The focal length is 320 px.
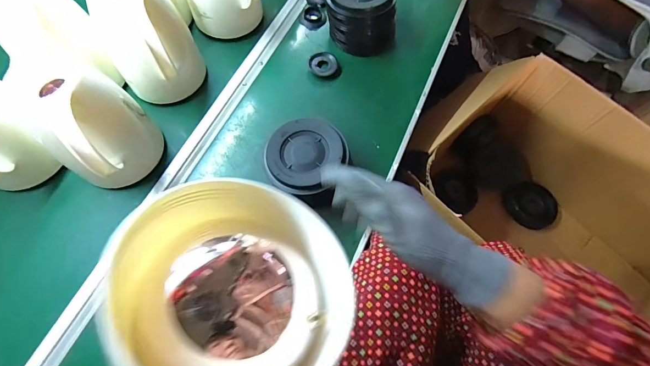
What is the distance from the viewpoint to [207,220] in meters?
0.236

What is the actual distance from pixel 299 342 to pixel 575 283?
224 mm

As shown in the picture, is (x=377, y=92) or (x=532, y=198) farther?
(x=532, y=198)

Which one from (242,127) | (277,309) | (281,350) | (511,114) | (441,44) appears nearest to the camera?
(281,350)

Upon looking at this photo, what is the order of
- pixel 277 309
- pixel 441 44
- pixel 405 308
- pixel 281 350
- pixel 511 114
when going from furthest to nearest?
pixel 511 114 > pixel 441 44 > pixel 405 308 > pixel 277 309 > pixel 281 350

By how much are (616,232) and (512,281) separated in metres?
0.963

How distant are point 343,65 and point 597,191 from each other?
0.820m

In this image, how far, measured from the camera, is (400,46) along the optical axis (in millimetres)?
727

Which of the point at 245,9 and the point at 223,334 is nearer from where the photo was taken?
the point at 223,334

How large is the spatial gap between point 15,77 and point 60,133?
0.151 metres

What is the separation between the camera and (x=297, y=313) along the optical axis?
234mm

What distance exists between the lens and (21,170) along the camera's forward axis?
19.51 inches

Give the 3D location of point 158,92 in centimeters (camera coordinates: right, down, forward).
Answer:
(-30.6, -16.7, 59.0)

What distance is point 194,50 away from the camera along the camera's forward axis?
617 mm

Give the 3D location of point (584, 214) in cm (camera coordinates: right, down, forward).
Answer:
(79.6, 9.5, 100.2)

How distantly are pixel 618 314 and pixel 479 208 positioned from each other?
78.4cm

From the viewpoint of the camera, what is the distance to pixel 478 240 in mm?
615

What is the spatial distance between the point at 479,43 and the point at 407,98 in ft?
2.435

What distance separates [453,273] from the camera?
0.917 ft

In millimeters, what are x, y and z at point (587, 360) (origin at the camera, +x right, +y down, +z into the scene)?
(186, 126, 232)

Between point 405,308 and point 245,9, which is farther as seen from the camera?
point 245,9

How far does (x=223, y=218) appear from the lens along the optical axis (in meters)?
0.243

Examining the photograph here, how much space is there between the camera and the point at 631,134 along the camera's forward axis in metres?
0.765
